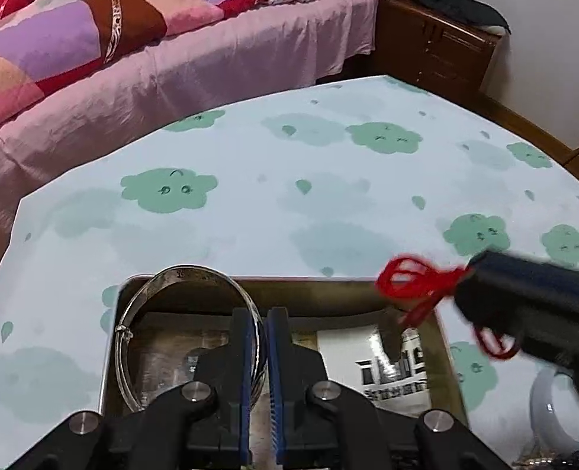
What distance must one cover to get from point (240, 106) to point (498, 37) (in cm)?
145.0

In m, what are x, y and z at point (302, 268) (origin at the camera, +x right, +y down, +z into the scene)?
(0.008, 0.020, 0.221)

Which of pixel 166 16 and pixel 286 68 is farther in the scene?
pixel 286 68

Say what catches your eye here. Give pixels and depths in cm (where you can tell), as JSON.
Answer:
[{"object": "pale cloud-print cloth", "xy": [311, 184], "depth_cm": 26.4}, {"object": "pale jade bangle", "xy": [559, 409]}, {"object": "red cord", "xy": [411, 282]}, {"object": "silver bangle", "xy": [180, 273]}, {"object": "metal tray", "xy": [340, 287], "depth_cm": 17.2}, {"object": "bed", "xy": [136, 58], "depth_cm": 68.2}]

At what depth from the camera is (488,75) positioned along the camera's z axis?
1.333 meters

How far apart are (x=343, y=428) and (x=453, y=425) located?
25mm

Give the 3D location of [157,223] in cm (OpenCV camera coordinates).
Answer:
(-8.3, -0.7, 22.1)

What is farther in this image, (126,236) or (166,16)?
(166,16)

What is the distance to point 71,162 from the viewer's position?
60.6 centimetres

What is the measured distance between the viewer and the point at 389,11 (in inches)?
51.24

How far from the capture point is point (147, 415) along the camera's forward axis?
69mm

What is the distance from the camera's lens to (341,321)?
19.9 centimetres

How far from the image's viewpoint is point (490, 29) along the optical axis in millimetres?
1179

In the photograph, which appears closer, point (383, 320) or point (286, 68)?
point (383, 320)

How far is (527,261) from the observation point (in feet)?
0.293

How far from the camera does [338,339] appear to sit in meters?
0.193

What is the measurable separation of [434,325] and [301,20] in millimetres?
1107

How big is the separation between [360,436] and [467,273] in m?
0.055
